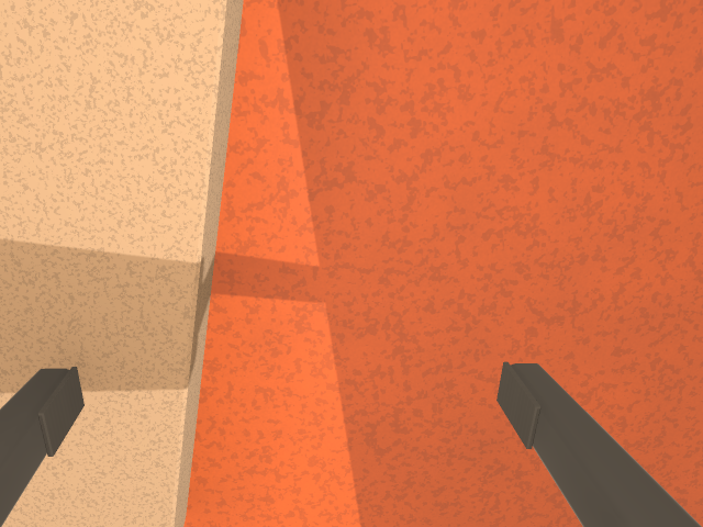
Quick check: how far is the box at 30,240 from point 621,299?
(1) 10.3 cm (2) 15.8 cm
(2) 15.8 cm
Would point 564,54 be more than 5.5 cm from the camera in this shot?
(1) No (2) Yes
(2) Yes
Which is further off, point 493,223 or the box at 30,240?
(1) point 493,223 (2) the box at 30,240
(1) point 493,223
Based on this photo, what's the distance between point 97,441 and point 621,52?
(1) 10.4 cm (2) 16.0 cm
(2) 16.0 cm
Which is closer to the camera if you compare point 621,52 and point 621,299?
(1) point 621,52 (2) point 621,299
(1) point 621,52
